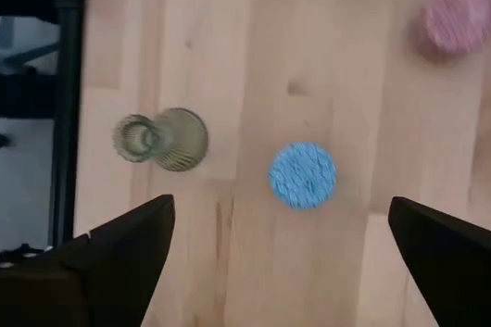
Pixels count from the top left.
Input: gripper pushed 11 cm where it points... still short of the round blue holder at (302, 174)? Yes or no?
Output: yes
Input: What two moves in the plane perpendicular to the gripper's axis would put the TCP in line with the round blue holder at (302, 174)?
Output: right: 31 mm; down: 54 mm
